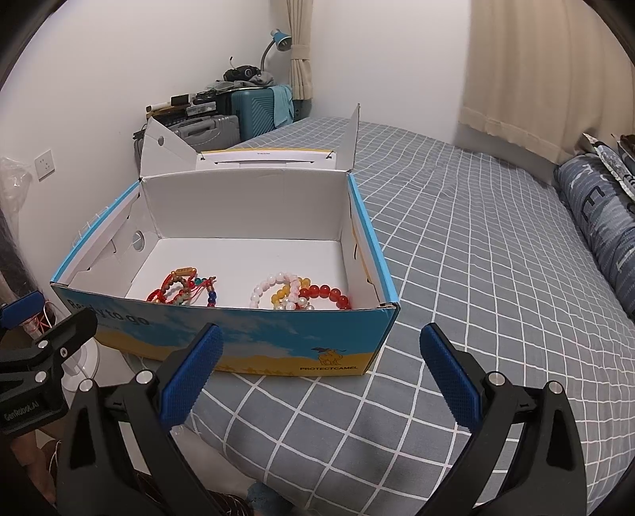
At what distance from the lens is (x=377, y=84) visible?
1.02 metres

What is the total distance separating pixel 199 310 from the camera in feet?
0.47

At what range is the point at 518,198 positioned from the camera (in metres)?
0.71

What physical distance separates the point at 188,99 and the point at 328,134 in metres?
0.67

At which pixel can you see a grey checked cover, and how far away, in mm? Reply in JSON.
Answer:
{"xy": [476, 258], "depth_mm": 396}

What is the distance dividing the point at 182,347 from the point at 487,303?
1.268ft

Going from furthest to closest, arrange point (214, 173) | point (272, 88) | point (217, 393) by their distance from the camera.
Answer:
point (272, 88) → point (214, 173) → point (217, 393)

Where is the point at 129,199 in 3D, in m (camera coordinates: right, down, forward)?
(-0.289, -0.087, 0.269)

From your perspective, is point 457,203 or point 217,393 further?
point 457,203

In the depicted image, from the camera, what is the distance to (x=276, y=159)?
0.53m

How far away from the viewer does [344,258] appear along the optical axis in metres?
0.35

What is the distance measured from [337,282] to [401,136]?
1.00 metres

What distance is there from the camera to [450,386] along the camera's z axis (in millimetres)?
75

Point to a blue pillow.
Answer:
(603, 222)

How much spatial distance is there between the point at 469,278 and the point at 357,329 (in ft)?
0.90

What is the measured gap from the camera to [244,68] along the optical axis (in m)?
0.89

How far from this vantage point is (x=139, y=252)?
12.09 inches

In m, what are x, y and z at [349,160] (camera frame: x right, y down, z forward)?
(0.037, -0.145, 0.342)

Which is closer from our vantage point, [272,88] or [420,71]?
[420,71]
